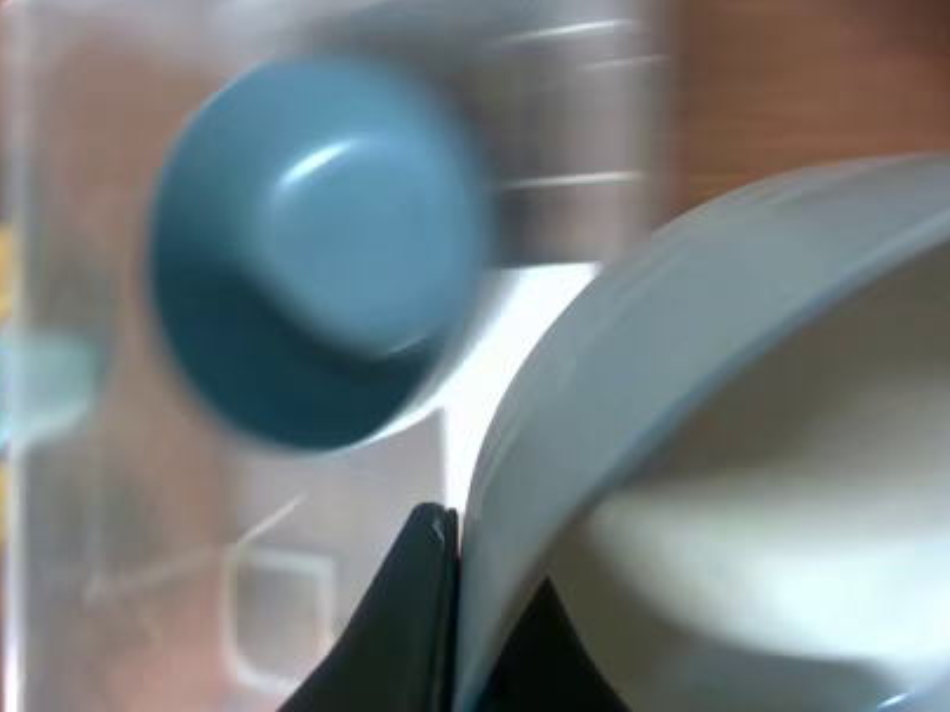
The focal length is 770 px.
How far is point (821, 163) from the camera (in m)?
0.33
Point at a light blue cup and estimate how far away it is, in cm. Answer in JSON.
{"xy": [318, 222], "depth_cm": 37.5}
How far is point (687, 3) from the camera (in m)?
0.35
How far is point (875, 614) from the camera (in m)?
0.12
